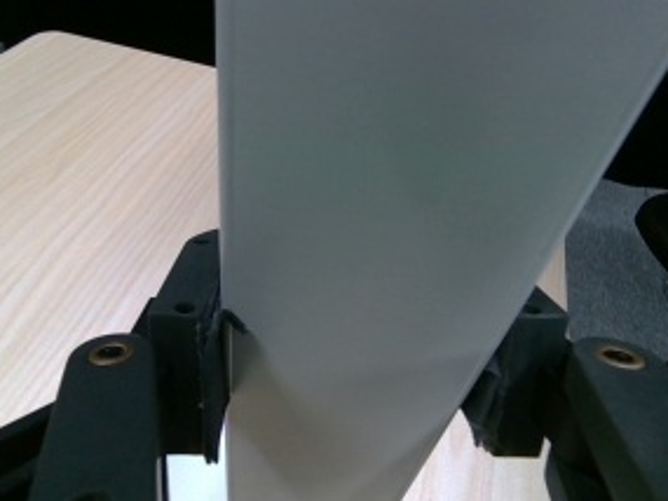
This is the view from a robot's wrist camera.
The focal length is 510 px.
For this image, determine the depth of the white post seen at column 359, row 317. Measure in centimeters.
7.6 cm or so.
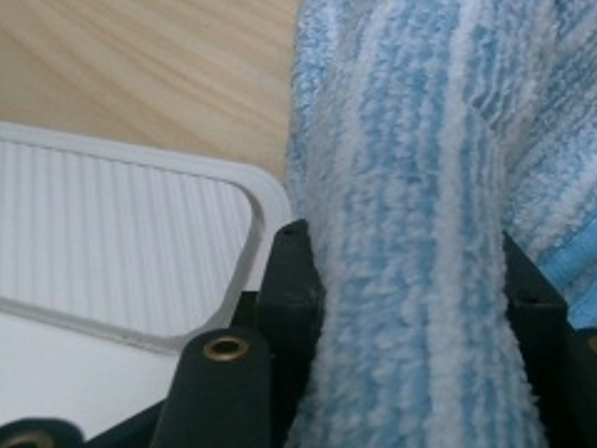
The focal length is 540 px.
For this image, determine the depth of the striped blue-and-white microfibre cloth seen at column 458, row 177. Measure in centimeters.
7.5 cm or so.
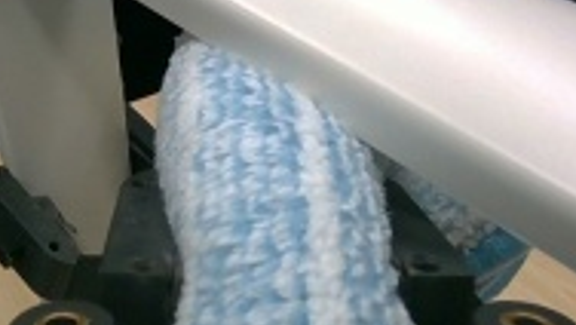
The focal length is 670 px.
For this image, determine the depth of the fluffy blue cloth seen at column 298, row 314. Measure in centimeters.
6.8 cm or so.
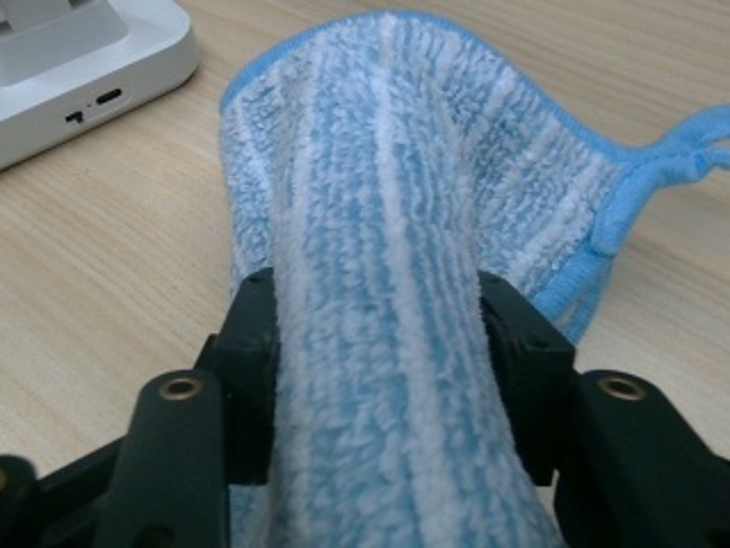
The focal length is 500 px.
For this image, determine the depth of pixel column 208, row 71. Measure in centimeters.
17.8 cm or so.
